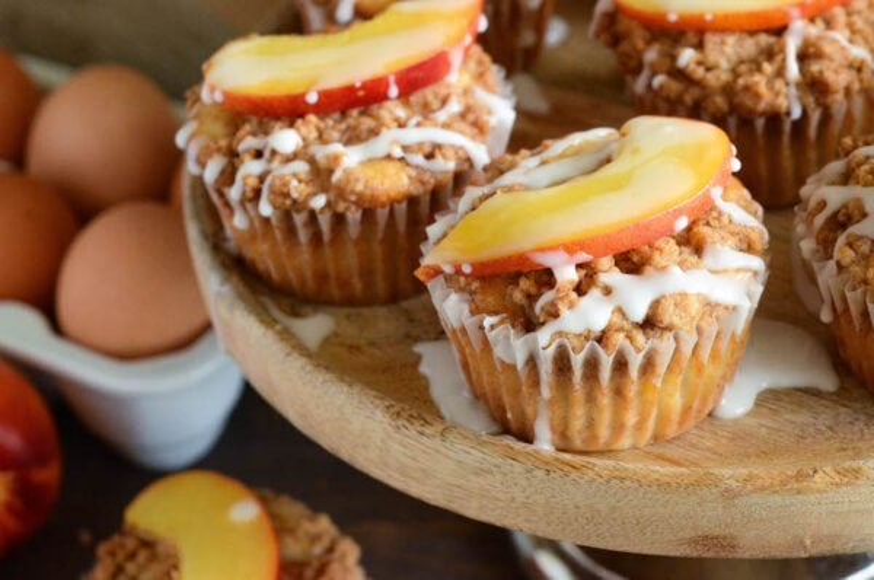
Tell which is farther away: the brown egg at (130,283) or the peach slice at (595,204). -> Of the brown egg at (130,283) and the peach slice at (595,204), the more remote from the camera is the brown egg.
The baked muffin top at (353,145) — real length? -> Along its longest axis, the baked muffin top at (353,145) measures 7.4 centimeters.
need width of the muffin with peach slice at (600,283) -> The muffin with peach slice at (600,283) is approximately 7.2 centimeters in width.
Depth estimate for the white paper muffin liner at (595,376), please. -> The camera sees the white paper muffin liner at (595,376) at a depth of 34.7 centimeters.
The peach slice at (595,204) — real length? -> The longest visible dimension of the peach slice at (595,204) is 6.9 centimeters.
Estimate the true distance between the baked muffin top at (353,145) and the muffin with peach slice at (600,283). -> The estimated distance from the muffin with peach slice at (600,283) to the baked muffin top at (353,145) is 7.3 centimeters.
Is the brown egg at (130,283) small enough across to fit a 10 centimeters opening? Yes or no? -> yes
